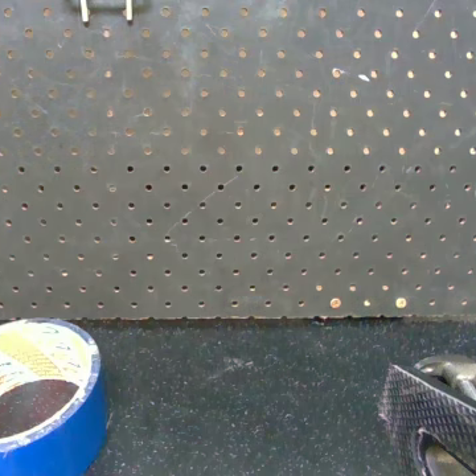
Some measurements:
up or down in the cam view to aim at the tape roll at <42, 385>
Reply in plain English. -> Down, as the camera sees it.
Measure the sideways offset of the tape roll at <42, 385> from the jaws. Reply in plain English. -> It's 8.9cm to the left.
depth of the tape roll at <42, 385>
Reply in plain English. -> 27.4cm or so.
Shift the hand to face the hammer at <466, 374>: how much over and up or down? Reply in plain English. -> The move is 17.9cm to the right and 12.9cm down.
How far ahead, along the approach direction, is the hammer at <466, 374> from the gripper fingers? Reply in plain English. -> 13.0cm.
